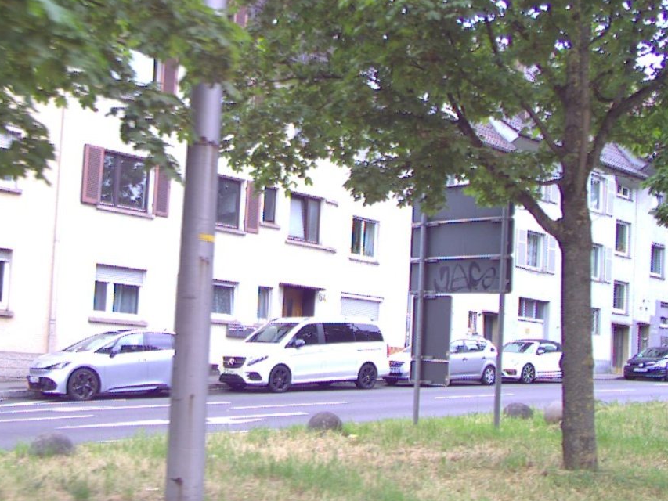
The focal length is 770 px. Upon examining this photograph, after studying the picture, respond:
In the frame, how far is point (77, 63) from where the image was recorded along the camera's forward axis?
2.54 metres

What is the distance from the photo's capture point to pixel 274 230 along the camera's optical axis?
24.2 meters

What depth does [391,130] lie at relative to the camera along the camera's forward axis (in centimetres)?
747

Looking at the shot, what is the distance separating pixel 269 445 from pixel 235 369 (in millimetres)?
11287

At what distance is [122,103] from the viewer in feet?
15.1

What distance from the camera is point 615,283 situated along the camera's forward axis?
134ft

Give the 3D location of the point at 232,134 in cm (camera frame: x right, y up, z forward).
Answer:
(-104, 113, 784)

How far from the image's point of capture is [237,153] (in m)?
8.16

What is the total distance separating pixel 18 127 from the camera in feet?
12.2

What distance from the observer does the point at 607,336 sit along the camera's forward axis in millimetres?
39565

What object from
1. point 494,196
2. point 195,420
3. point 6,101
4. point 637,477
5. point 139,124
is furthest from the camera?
point 494,196

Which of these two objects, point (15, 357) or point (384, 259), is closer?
point (15, 357)

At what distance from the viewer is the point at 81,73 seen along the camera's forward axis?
8.78 feet

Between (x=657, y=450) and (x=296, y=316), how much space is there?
39.8 feet

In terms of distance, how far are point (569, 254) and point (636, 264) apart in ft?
119

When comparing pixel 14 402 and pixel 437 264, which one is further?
pixel 14 402

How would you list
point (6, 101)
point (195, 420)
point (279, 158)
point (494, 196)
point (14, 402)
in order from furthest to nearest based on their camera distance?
point (14, 402), point (494, 196), point (279, 158), point (195, 420), point (6, 101)

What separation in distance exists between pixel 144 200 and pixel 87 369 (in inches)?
258

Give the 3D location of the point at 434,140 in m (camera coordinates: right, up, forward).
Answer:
(0.84, 0.92, 7.16)

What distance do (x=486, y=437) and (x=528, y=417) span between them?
2848mm

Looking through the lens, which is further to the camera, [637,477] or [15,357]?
[15,357]

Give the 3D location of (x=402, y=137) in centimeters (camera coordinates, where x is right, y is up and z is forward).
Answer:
(71, 117, 881)

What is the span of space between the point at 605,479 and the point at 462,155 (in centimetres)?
302
